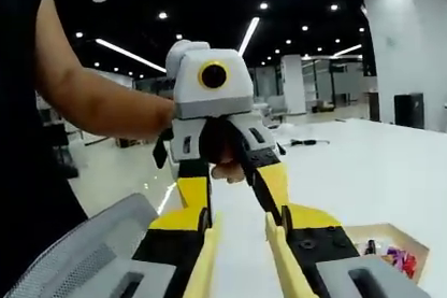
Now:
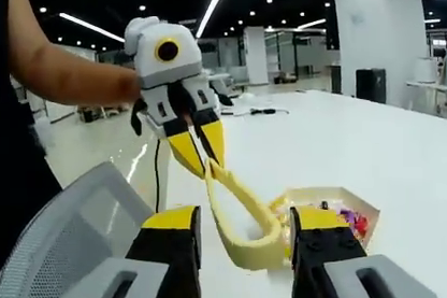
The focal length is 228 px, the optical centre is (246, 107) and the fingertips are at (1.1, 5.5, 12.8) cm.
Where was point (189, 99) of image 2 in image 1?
[239, 136]
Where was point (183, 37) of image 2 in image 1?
[232, 60]
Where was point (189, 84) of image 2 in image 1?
[239, 120]
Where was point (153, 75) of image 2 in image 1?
[195, 104]
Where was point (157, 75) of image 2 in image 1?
[200, 105]
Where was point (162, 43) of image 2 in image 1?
[207, 66]
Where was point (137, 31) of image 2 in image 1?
[180, 52]
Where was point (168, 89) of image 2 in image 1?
[207, 122]
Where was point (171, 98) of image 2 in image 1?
[209, 130]
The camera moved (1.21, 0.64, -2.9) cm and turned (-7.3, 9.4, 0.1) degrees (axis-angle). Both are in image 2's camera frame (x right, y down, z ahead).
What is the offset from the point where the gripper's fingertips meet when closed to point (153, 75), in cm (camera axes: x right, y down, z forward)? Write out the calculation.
In image 1: (195, 104)
Lens distortion: small
Corrected for the turn = (195, 104) rotated by (7.3, -9.4, -0.1) degrees = (153, 74)
Parallax in y = 74 − 75 = -1 px, too small to triangulate
Depth by eye ≈ 24.2 cm
Right of the camera ≈ -10.6 cm
Down from the camera ≈ -3.7 cm
Offset = (right, down, depth) − fingertips = (-10.6, -3.7, 24.2) − (1.1, 5.5, 12.8) = (-11.7, -9.2, 11.4) cm
Between the fingers? no
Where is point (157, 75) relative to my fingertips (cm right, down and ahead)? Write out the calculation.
In image 1: (200, 105)
Lens distortion: small
Corrected for the turn = (200, 105) rotated by (7.3, -9.4, -0.1) degrees = (159, 75)
Parallax in x = 159 − 157 = 2 px, too small to triangulate
Depth by eye ≈ 24.5 cm
Right of the camera ≈ -10.2 cm
Down from the camera ≈ -3.7 cm
Offset = (right, down, depth) − fingertips = (-10.2, -3.7, 24.5) − (1.1, 5.5, 12.8) = (-11.3, -9.2, 11.7) cm
Between the fingers? no
